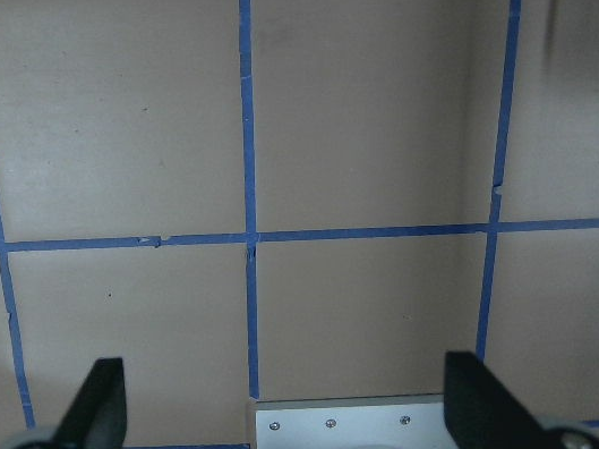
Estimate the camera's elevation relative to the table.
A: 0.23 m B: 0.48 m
B
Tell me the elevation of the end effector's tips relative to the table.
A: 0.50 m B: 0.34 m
B
